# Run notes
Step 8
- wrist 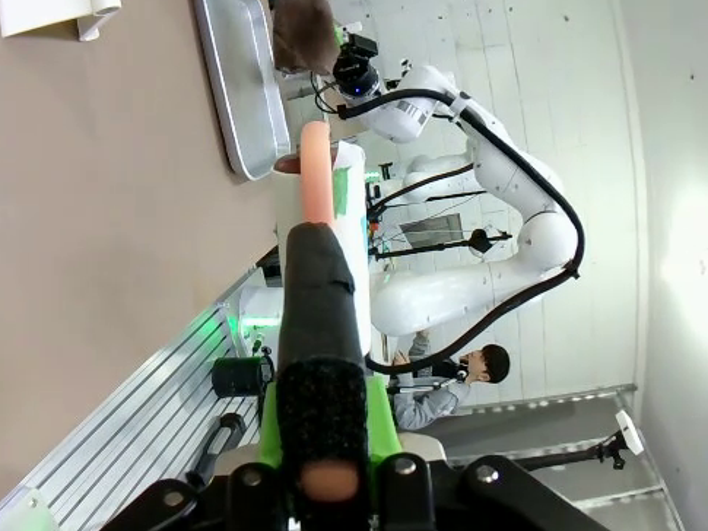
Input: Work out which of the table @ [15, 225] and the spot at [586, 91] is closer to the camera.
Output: The table @ [15, 225]
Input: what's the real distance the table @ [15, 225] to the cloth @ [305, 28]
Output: 590 millimeters
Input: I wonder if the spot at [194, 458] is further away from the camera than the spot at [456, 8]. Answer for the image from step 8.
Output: No
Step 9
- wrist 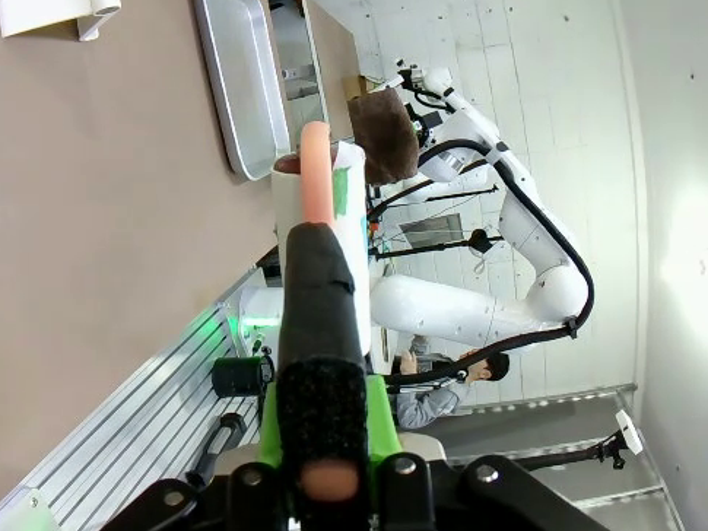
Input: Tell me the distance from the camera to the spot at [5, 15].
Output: 349 millimeters
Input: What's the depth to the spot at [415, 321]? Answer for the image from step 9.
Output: 1048 millimeters
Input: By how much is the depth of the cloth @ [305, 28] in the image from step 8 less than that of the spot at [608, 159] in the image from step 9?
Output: 2866 millimeters
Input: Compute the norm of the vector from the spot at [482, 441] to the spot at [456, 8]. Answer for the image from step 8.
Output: 3422 millimeters
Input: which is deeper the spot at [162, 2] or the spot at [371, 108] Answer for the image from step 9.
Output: The spot at [371, 108]
